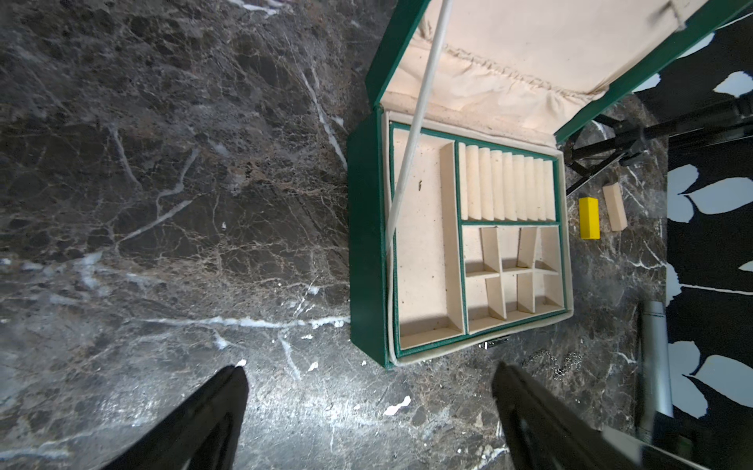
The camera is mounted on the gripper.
### Estimate the left/right move needed to align the gripper with the box at (x=487, y=273). No need to be exact.
right by 11 cm

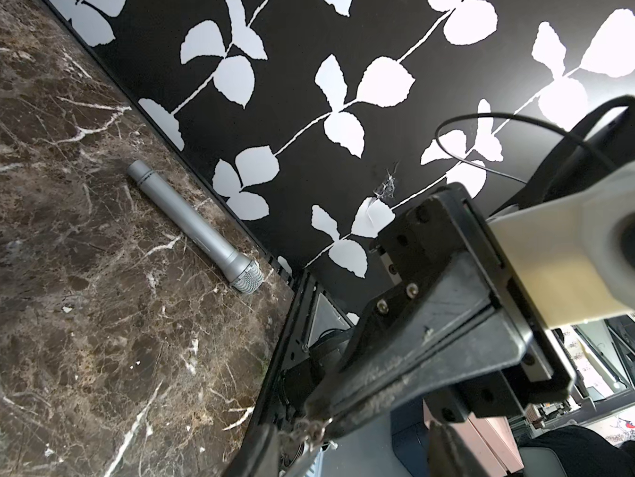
### Estimate the left/right move needed to align the gripper with the silver microphone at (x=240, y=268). No need to be exact.
left by 17 cm

